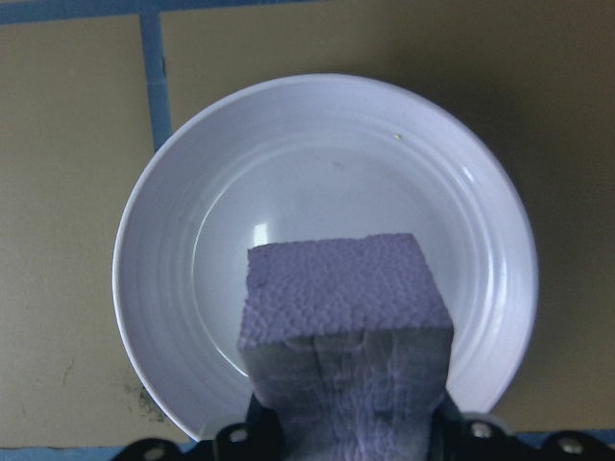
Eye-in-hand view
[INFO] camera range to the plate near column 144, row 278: 21.9 centimeters
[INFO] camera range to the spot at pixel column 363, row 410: 11.6 centimeters
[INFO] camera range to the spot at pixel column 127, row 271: 21.3 centimeters
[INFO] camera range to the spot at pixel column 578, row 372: 24.0 centimeters
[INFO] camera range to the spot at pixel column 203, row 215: 22.3 centimeters
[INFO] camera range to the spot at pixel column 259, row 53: 21.7 centimeters
